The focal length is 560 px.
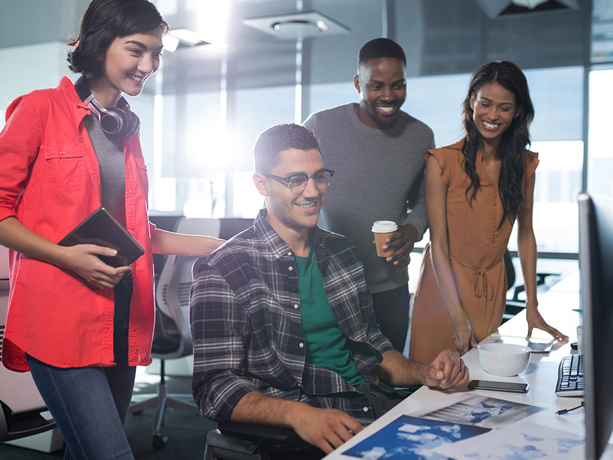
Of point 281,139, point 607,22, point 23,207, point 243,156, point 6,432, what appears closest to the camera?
point 23,207

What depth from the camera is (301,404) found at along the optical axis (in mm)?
1177

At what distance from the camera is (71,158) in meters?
1.26

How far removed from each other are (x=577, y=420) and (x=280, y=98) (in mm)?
6054

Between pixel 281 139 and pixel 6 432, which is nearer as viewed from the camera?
pixel 281 139

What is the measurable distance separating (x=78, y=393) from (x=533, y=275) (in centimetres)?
151

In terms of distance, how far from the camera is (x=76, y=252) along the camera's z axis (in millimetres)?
1182

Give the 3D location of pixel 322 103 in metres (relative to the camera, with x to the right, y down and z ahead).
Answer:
(0.19, -1.46, 6.52)

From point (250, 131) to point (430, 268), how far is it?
5.25 meters

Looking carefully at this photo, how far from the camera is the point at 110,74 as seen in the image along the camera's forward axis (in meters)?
1.33

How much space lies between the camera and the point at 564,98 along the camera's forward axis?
17.3 ft

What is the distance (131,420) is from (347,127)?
85.8 inches

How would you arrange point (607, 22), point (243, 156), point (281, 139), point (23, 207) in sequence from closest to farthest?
point (23, 207), point (281, 139), point (607, 22), point (243, 156)

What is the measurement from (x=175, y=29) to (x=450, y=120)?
292cm

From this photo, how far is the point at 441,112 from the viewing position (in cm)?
574

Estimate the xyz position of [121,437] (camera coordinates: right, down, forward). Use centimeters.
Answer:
(-41, 46, 126)

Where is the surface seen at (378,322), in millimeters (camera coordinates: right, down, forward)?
(241, 311, 1894)

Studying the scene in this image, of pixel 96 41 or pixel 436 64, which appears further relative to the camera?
pixel 436 64

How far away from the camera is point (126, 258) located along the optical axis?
4.08 feet

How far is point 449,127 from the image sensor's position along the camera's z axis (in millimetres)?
5765

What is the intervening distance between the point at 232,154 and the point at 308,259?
5680 mm

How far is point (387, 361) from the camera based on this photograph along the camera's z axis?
1534 millimetres

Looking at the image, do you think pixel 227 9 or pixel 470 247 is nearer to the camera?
pixel 470 247
